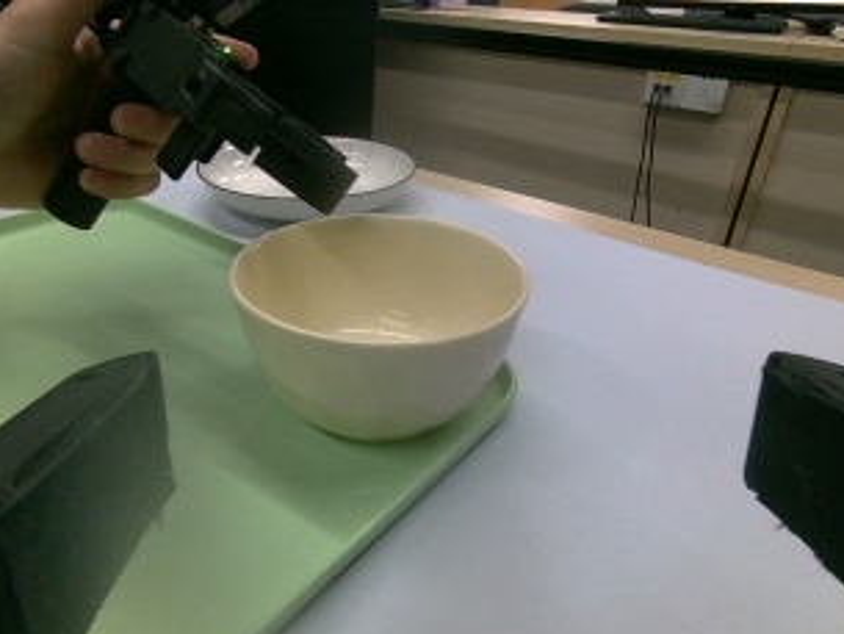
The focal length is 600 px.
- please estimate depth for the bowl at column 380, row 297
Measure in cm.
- 30.7 centimetres
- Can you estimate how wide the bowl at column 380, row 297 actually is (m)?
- 0.099 metres
